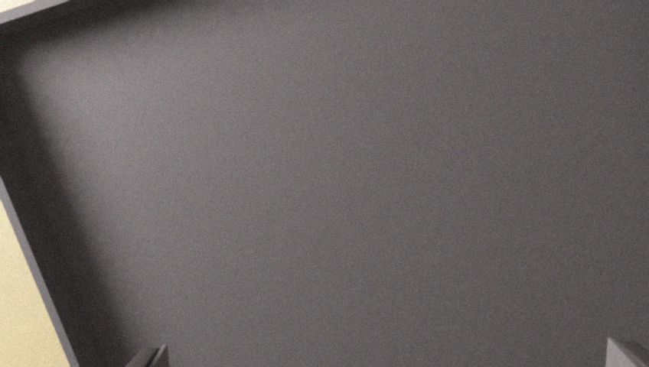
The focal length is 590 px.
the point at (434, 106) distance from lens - 0.256 m
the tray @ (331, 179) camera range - 0.264 m
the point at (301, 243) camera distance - 0.271 m
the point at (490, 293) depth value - 0.272 m
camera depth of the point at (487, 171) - 0.260 m
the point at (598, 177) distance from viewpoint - 0.259 m
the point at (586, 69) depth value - 0.250 m
